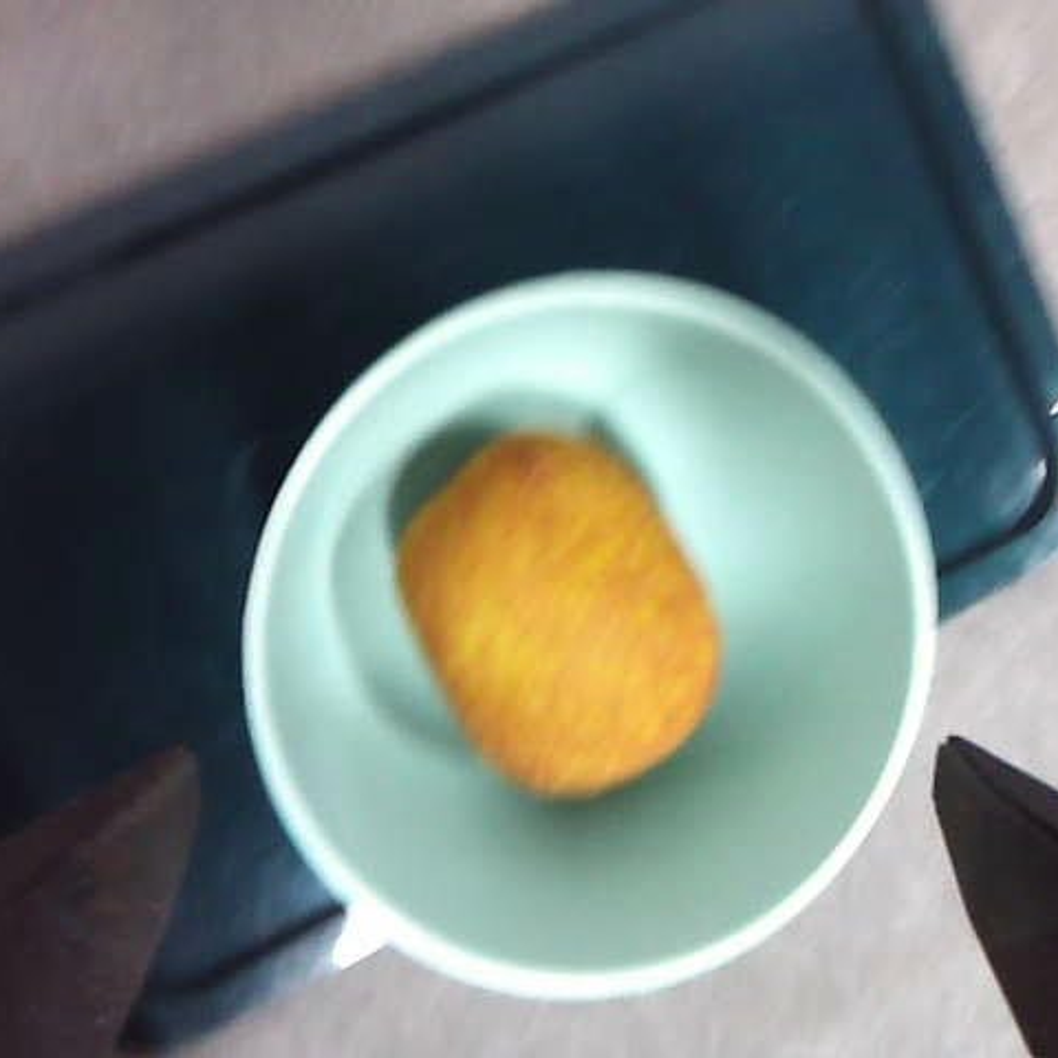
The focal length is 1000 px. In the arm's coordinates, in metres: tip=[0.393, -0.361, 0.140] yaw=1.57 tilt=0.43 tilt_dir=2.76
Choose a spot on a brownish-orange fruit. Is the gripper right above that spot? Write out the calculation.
Brownish-orange fruit: pixel (549, 589)
Going straight down, the gripper lands at: (518, 704)
Gap right in the image ~ 0.005 m
Gap up in the image ~ 0.021 m
Image right, in the arm's axes = (cos(yaw), sin(yaw)) = (cos(1.57), sin(1.57)) = (0.001, 1.000)
Image up, in the arm's axes = (-sin(yaw), cos(yaw)) = (-1.000, 0.001)
Move = gap right * image right + gap up * image up = 0.005 * (0.001, 1.000) + 0.021 * (-1.000, 0.001) = (-0.021, 0.005) m
Goal = tip + move = (0.393, -0.361) + (-0.021, 0.005) = (0.372, -0.356) m
Length of the move = sqrt((-0.021)**2 + 0.005**2) = 0.022 m
Lined up (within 0.02 m)? 0.022 >= 0.02, so no
